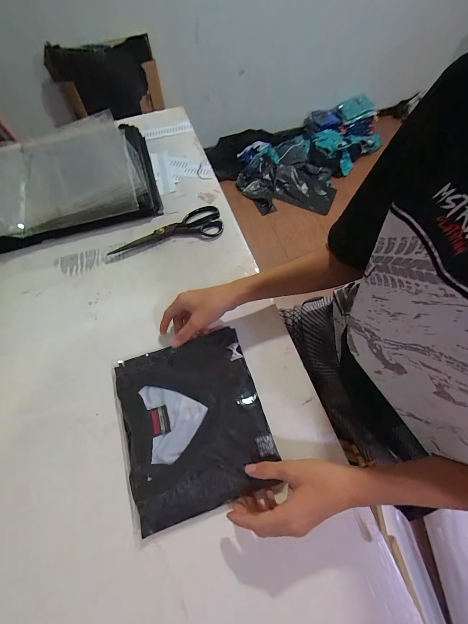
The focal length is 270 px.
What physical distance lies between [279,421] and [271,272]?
0.231 metres

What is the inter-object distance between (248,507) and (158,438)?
0.155 meters

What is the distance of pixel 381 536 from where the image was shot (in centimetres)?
34.2

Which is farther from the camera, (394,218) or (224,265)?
(224,265)

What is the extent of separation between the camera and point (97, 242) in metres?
0.573

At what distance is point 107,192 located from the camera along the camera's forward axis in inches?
21.94

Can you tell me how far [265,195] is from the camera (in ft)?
5.704

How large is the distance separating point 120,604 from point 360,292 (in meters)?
0.499

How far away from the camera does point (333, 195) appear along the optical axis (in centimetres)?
169.4

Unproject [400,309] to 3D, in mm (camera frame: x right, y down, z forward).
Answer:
(182, -3, 291)

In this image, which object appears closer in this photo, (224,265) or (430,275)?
(430,275)

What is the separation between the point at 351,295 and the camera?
497 millimetres

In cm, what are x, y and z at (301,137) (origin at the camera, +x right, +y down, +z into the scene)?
(44.8, -115.7, 175.8)

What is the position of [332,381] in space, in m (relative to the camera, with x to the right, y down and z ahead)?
(0.174, 0.124, 0.471)

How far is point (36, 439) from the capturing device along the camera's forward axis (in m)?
0.412

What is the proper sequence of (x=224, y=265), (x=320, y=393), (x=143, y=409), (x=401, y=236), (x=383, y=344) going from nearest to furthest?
1. (x=401, y=236)
2. (x=383, y=344)
3. (x=143, y=409)
4. (x=320, y=393)
5. (x=224, y=265)

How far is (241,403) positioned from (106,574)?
0.271m

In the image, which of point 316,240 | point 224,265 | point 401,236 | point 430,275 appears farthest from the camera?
point 316,240

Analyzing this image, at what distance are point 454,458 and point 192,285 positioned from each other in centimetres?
45.5

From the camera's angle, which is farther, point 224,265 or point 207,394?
point 224,265

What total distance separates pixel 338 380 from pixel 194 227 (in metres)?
0.413

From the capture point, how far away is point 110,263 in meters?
0.549

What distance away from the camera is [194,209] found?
583mm
